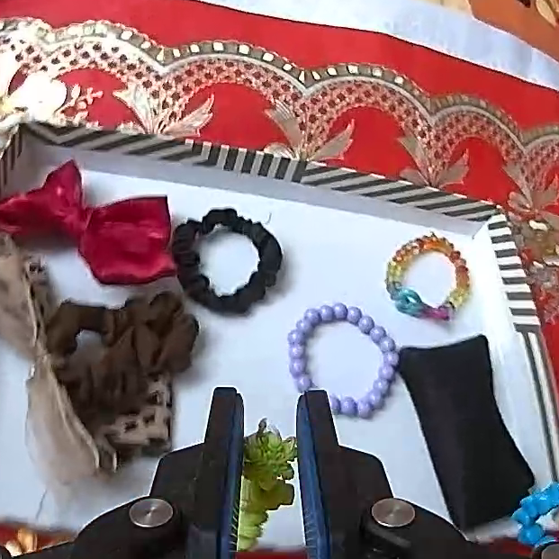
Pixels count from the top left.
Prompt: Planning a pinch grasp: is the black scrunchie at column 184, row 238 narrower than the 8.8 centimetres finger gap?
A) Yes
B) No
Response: A)

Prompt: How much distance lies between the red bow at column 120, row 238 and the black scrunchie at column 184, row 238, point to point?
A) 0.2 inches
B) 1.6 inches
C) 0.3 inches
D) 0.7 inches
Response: B)

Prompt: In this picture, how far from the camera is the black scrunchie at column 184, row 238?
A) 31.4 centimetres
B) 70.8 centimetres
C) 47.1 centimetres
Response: A)

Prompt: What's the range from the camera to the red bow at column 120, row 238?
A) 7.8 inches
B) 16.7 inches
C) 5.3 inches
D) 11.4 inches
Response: D)

